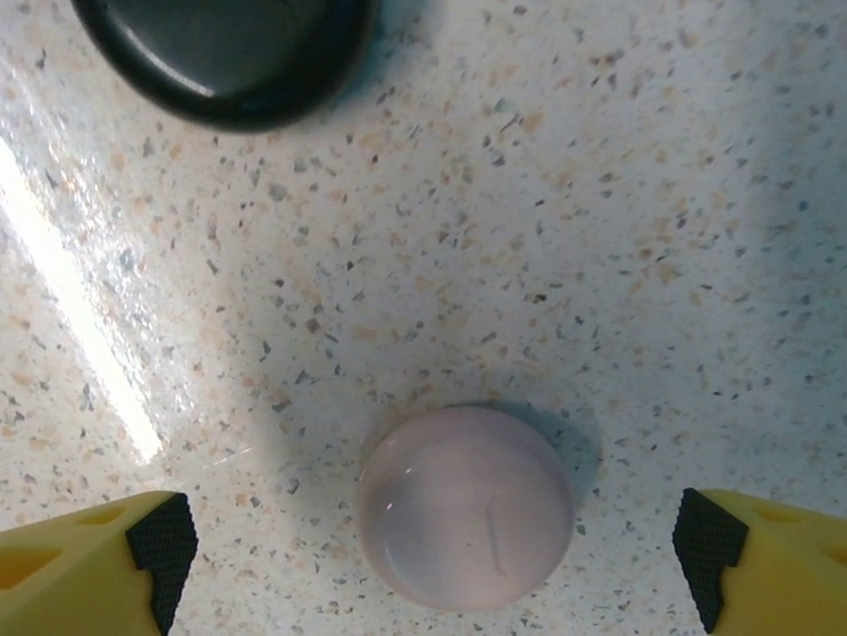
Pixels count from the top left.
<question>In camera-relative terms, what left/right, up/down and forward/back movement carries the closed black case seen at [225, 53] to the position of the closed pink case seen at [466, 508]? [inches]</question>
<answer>1.6 inches right, 3.2 inches down and 1.1 inches forward.</answer>
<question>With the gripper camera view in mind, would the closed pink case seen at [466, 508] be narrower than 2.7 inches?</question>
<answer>Yes.</answer>
